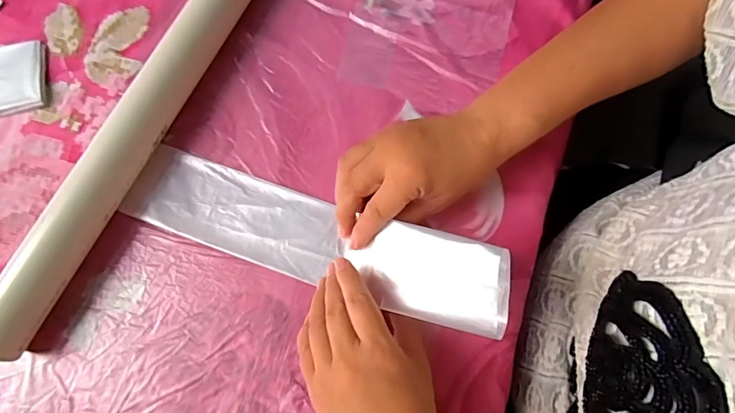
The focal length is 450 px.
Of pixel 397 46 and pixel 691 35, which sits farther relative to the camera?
pixel 397 46

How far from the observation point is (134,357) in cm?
32.7

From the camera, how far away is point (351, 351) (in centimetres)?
27.2

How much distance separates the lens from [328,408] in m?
0.274

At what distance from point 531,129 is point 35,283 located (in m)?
0.362

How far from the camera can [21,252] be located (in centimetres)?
31.2

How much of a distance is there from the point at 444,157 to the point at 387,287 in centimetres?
9.8

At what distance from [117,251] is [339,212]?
0.580 ft

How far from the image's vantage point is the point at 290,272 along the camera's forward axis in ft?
1.113

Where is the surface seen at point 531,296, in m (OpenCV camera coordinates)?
(0.137, 0.075, 0.381)

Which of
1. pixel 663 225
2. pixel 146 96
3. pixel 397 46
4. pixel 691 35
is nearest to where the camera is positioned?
pixel 663 225

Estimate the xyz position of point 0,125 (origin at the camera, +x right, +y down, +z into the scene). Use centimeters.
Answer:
(-30.5, -6.7, 36.7)

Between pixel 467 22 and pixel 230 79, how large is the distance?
20.9 cm

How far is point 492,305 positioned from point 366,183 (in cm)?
11.3

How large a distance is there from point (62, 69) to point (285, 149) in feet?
0.687

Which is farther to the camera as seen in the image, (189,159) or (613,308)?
(189,159)

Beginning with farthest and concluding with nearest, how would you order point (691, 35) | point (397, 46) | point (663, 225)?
point (397, 46), point (691, 35), point (663, 225)

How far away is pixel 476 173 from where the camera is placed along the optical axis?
31.0cm

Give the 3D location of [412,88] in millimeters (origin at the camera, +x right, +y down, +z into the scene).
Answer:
(37, -99, 372)

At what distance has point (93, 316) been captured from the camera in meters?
0.335

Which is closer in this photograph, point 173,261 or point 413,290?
point 413,290

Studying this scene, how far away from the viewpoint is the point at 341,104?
36.8 cm

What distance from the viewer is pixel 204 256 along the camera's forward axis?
0.342 metres
